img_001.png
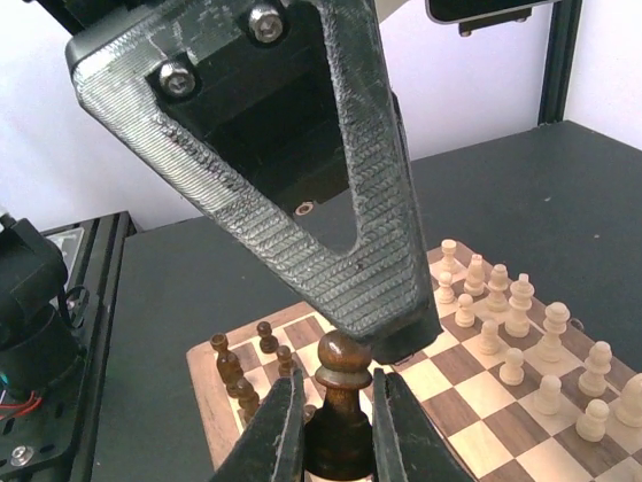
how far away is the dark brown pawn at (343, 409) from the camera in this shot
Around 88 millimetres
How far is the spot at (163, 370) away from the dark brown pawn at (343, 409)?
Around 360 millimetres
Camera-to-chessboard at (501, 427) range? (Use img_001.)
Around 288 millimetres
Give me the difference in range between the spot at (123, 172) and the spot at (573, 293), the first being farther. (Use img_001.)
Around 240 millimetres
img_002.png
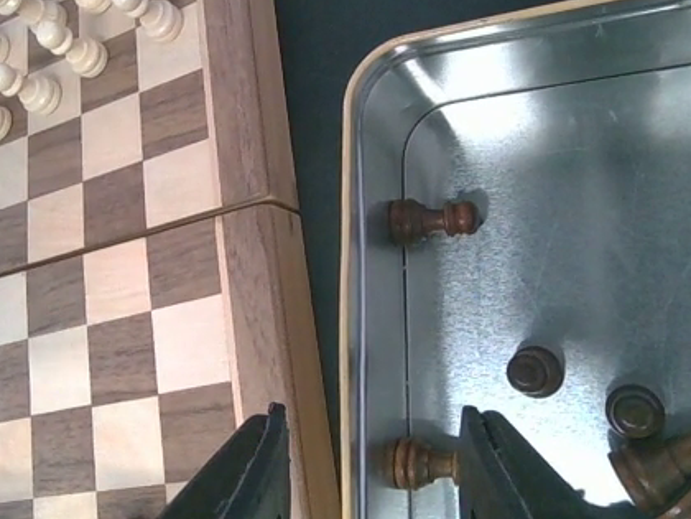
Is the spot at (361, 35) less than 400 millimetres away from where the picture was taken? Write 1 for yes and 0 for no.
1
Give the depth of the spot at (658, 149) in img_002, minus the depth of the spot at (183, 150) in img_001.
108 millimetres
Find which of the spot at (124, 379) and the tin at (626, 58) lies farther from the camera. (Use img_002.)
The spot at (124, 379)
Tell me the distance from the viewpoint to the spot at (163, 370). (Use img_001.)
Around 406 millimetres
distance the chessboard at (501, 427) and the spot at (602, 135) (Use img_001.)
Around 558 millimetres
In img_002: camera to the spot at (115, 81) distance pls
Around 260 millimetres
